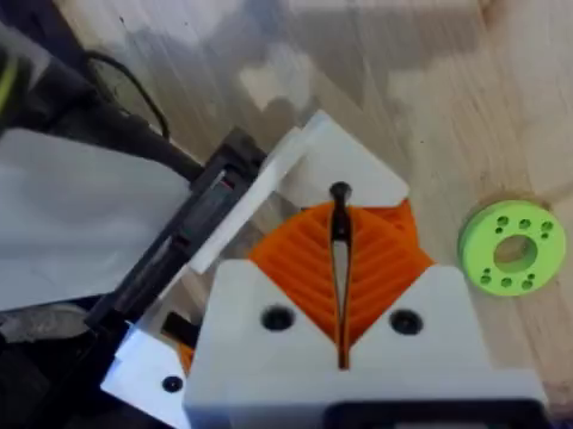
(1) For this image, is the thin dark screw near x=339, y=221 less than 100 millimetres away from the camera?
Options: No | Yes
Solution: No
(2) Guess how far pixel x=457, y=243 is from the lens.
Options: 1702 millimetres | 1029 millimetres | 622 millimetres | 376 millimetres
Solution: 376 millimetres
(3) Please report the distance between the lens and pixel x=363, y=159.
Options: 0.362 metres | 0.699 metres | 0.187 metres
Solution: 0.187 metres
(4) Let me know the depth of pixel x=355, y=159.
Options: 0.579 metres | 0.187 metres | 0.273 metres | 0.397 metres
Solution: 0.187 metres
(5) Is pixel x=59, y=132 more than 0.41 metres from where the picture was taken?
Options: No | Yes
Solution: No
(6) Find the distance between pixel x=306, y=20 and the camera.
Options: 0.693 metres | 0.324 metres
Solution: 0.324 metres
